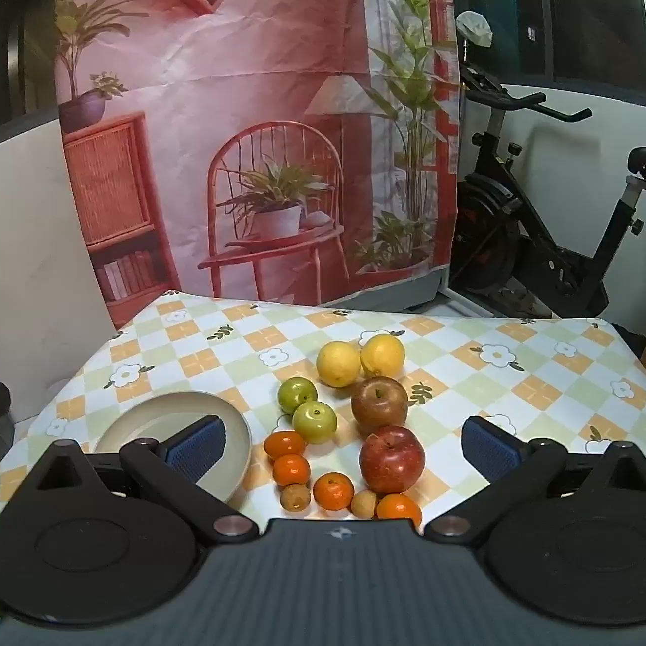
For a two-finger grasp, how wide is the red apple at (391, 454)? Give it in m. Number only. 0.06
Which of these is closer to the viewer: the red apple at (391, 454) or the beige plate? red apple
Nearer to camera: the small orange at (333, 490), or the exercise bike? small orange
